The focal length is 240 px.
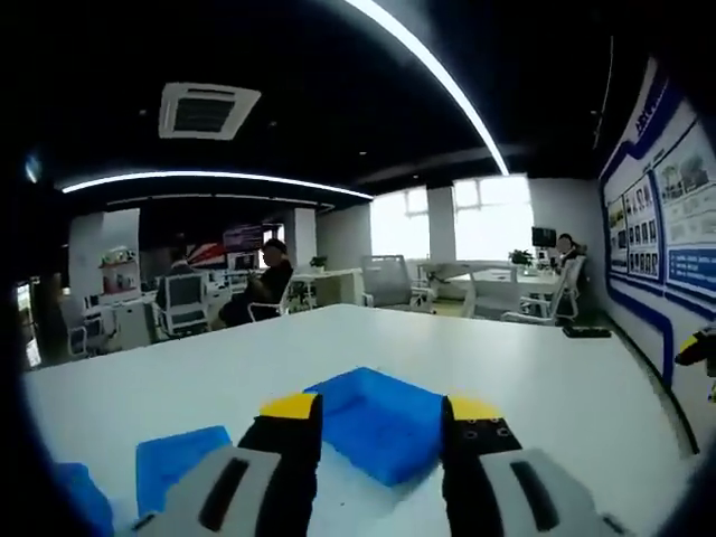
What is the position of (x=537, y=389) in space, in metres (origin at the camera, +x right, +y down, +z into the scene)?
(0.275, 0.167, 0.304)

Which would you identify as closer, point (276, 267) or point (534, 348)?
point (534, 348)

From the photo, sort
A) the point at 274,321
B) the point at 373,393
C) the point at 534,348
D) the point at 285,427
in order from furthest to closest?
the point at 274,321 > the point at 534,348 > the point at 373,393 > the point at 285,427

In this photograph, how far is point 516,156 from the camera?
304.2 cm

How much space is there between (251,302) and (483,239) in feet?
13.451

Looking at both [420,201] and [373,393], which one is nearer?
[373,393]

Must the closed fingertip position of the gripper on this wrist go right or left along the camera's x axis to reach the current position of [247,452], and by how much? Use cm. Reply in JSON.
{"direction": "left", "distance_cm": 3.9}

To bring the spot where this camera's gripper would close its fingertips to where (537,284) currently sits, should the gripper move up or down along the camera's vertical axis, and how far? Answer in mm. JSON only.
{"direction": "up", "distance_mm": 105}

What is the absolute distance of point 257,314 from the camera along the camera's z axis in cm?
192.5

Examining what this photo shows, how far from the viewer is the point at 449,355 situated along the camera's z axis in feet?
1.649

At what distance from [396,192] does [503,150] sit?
8.843 ft

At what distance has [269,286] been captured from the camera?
1968mm

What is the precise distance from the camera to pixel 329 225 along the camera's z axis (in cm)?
601.8

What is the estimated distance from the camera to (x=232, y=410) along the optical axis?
291 mm

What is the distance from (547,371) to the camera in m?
0.349

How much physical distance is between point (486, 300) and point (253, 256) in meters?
2.776

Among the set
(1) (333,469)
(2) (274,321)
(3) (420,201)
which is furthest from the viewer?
(3) (420,201)

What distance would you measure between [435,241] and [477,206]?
1.148 meters

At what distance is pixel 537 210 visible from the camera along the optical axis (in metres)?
3.441

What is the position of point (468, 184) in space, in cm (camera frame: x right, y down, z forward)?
(189.3, -217.4, 417.4)

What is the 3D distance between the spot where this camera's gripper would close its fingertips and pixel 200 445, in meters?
0.215

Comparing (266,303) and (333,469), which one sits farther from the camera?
(266,303)

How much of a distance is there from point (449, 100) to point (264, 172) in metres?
2.989

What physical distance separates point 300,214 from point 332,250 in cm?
128.3

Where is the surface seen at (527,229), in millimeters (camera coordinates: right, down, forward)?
(2860, -1147, 3648)

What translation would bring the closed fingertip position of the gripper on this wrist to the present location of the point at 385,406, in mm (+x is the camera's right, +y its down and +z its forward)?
(18, 117, 189)

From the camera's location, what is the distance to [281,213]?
5517 millimetres
